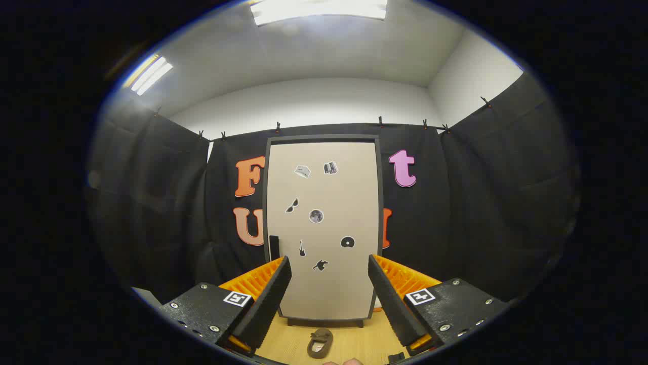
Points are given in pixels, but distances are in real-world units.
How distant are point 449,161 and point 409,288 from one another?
1.201 metres

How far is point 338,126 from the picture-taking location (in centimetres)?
111.0

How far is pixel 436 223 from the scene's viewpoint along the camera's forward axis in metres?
0.922

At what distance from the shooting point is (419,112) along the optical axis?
1440mm

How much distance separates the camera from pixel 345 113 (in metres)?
1.474

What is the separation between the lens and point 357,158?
514mm

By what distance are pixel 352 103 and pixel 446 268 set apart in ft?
6.152

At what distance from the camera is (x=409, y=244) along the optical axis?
3.095 feet

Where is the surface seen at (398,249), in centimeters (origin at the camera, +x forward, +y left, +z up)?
(95.3, -46.0, -45.4)

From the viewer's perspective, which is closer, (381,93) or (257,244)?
(257,244)

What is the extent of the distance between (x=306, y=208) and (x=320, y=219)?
0.060 metres

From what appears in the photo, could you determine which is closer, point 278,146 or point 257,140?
point 278,146

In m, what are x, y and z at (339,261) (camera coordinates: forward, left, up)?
(0.475, -0.036, -0.259)

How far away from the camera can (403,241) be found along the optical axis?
95.5cm

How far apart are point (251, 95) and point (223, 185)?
140.6 centimetres

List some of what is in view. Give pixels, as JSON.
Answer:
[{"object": "white ceiling", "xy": [324, 50]}]

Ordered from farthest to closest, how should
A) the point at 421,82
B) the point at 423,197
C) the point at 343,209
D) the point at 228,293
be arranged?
1. the point at 421,82
2. the point at 423,197
3. the point at 343,209
4. the point at 228,293

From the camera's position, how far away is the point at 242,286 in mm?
81
